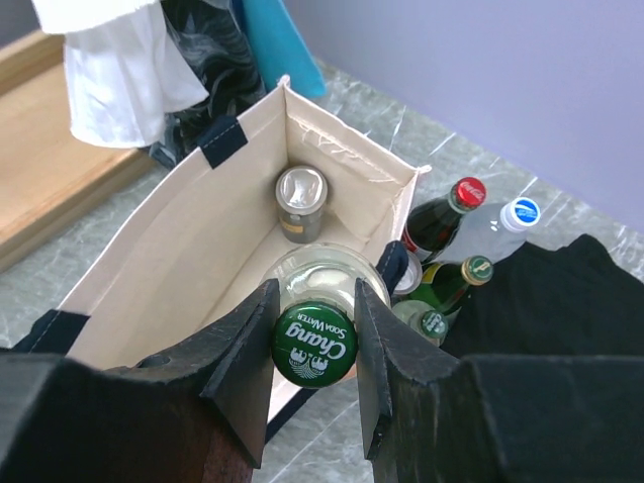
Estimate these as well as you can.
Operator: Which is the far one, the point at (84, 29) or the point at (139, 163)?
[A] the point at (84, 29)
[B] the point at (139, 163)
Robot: B
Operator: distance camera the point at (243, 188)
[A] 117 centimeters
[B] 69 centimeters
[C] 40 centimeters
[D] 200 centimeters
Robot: C
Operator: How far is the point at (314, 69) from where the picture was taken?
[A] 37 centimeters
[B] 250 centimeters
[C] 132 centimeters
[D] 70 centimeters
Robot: A
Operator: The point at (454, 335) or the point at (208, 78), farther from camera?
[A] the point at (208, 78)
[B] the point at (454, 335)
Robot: B
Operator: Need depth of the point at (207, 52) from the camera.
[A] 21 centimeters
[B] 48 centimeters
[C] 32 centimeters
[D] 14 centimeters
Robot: C
